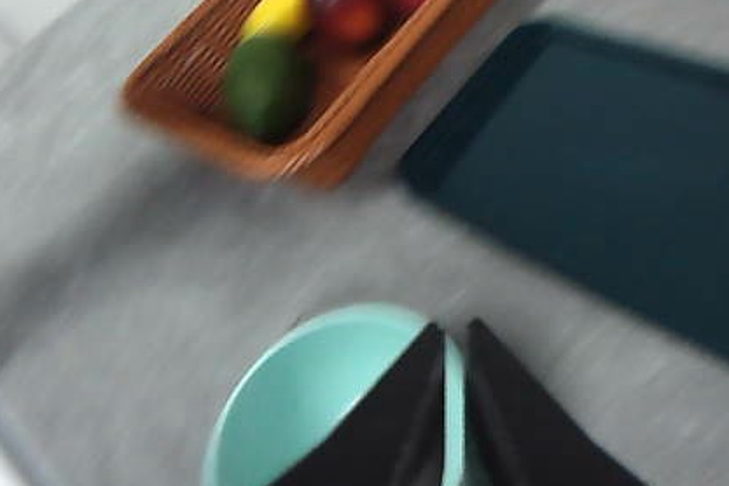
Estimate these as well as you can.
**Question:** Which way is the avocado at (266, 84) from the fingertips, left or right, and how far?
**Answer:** 4.7 inches left

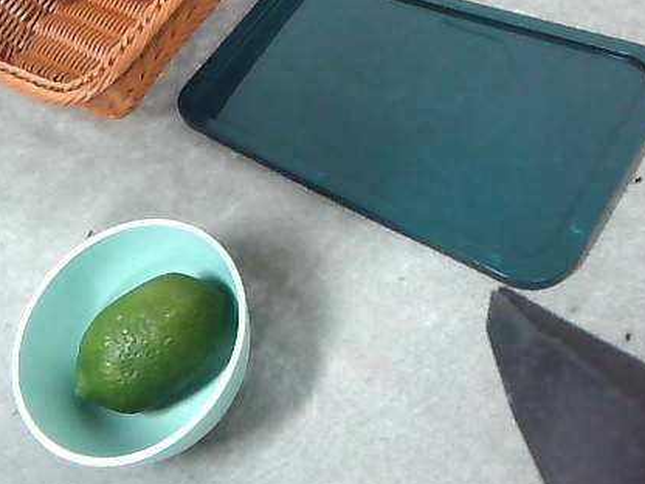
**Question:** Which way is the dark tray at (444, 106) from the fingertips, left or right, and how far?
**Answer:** 5.0 inches right

